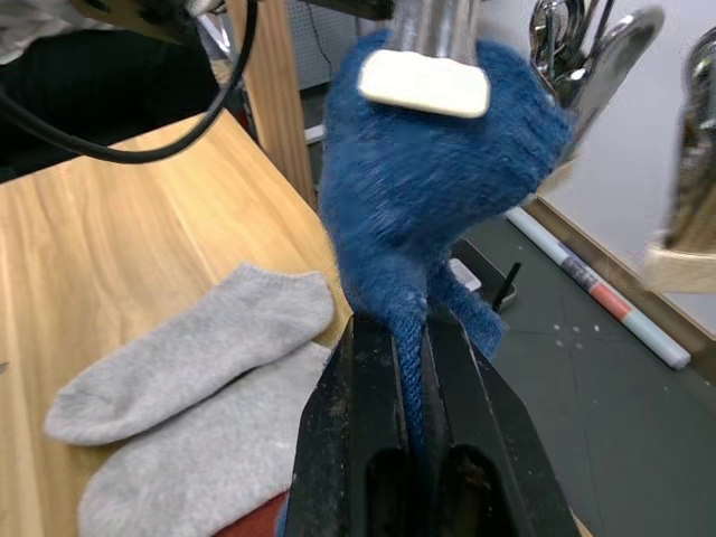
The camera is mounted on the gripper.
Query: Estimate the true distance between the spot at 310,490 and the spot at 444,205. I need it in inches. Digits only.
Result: 2.0
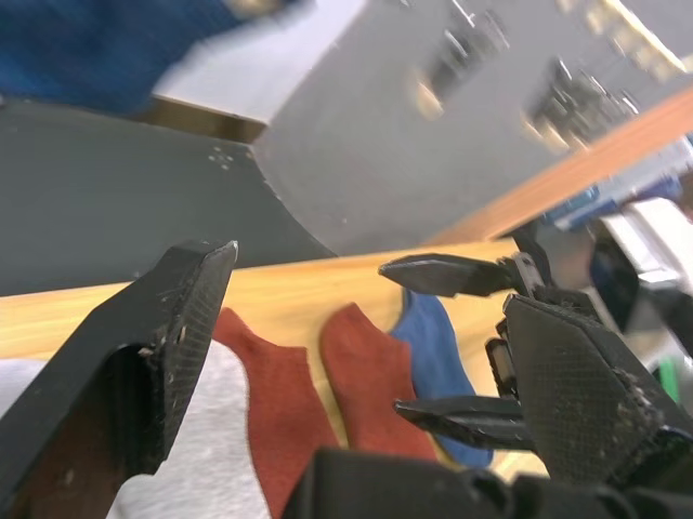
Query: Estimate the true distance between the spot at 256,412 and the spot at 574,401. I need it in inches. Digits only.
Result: 8.8
